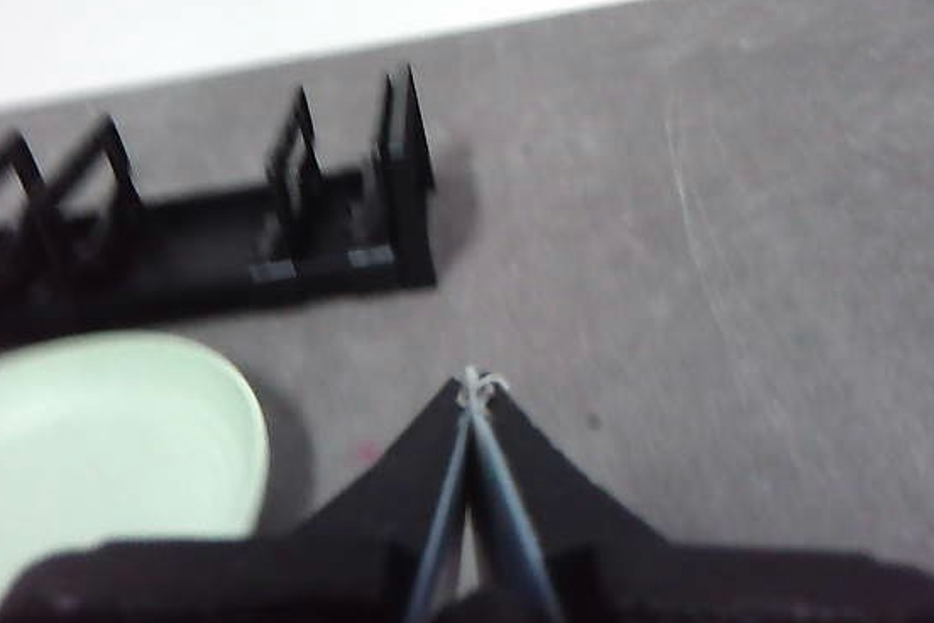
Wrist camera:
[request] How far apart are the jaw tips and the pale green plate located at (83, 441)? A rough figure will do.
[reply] 26 centimeters
